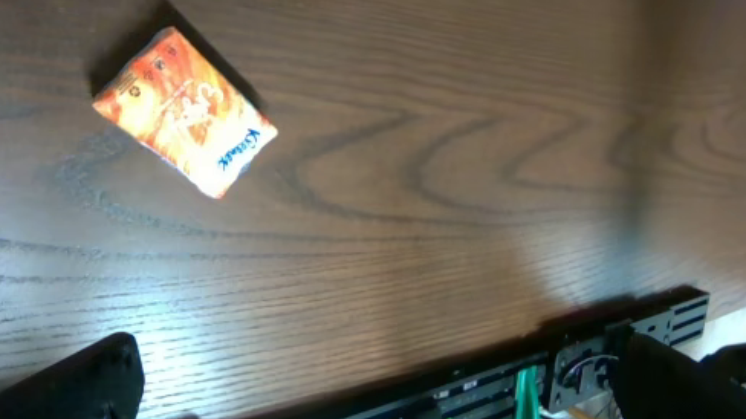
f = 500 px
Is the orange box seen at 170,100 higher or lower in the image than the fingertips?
Higher
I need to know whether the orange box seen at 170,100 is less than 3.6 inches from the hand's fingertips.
No
